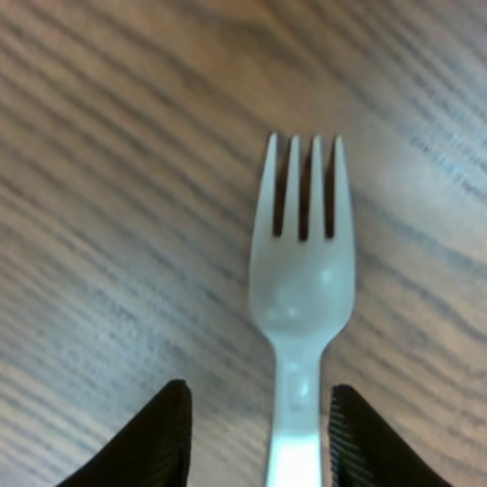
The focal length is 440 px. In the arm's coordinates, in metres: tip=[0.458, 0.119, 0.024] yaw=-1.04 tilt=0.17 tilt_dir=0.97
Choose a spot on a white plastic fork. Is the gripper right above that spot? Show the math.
White plastic fork: at (302, 271)
Spot straight below the gripper: (267, 335)
Gap right in the picture ≈ 0.009 m
Gap up in the picture ≈ 0.019 m
Picture right, in the arm's axes = (cos(yaw), sin(yaw)) = (cos(-1.04), sin(-1.04)) = (0.506, -0.862)
Picture up, in the arm's axes = (-sin(yaw), cos(yaw)) = (0.862, 0.506)
Move = gap right × picture right + gap up × picture up = 0.009 × (0.506, -0.862) + 0.019 × (0.862, 0.506) = (0.021, 0.002) m
Target = tip + move = (0.458, 0.119) + (0.021, 0.002) = (0.479, 0.121) m
Distance to move = √(0.021² + 0.002²) = 0.021 m
Lined up (within 0.02 m)? 0.021 ≥ 0.02, so no
